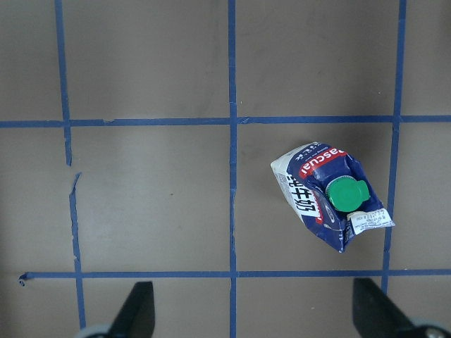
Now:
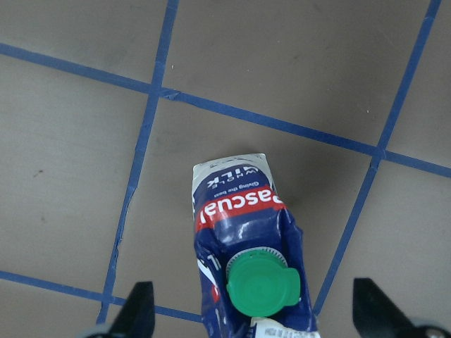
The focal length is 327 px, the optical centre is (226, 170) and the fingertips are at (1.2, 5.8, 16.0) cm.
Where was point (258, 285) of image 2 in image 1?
[345, 194]
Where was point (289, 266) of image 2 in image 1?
[359, 180]
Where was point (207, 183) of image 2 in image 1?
[295, 159]
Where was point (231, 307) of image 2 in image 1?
[335, 210]
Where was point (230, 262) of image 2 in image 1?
[327, 187]
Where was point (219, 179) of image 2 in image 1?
[302, 154]
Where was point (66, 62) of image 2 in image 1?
[174, 119]
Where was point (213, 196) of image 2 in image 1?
[305, 161]
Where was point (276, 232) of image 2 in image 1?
[346, 167]
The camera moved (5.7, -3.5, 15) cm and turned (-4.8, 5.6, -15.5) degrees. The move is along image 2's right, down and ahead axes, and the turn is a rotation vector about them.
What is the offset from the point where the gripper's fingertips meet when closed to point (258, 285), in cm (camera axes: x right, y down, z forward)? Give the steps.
Same point in image 1: (345, 194)
Lens distortion: small
Without the rotation = (345, 194) rotated by (4.8, -5.6, 15.5) degrees = (303, 192)
Parallax in y = 192 - 285 = -93 px
Pixels from centre = 192 - 170 = 22 px
Depth = (focal length × move down - pixels from centre × move ahead) / parallax = (327 × (-3.5) - 22 × 15) / (-93) = (-1144.5 - 330) / (-93) = -1474.5 / (-93) = 15.9 cm
Right of the camera = (x - centre x) × depth / focal length = (258 - 226) × 15.9 / 327 = 1.6 cm
Down from the camera = (y - centre y) × depth / focal length = (285 - 170) × 15.9 / 327 = 5.6 cm
Offset = (right, down, depth) - fingertips = (1.6, 5.6, 15.9) - (1.2, 5.8, 16.0) = (0.4, -0.2, -0.1) cm
Between the fingers? yes
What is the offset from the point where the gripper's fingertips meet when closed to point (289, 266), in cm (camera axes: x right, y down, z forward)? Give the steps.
Same point in image 1: (359, 180)
Lens distortion: small
Without the rotation = (359, 180) rotated by (4.8, -5.6, 15.5) degrees = (320, 183)
Parallax in y = 183 - 266 = -83 px
Pixels from centre = 183 - 170 = 13 px
Depth = (focal length × move down - pixels from centre × move ahead) / parallax = (327 × (-3.5) - 13 × 15) / (-83) = (-1144.5 - 195) / (-83) = -1339.5 / (-83) = 16.1 cm
Right of the camera = (x - centre x) × depth / focal length = (289 - 226) × 16.1 / 327 = 3.1 cm
Down from the camera = (y - centre y) × depth / focal length = (266 - 170) × 16.1 / 327 = 4.7 cm
Offset = (right, down, depth) - fingertips = (3.1, 4.7, 16.1) - (1.2, 5.8, 16.0) = (1.9, -1.1, 0.1) cm
Between the fingers? yes
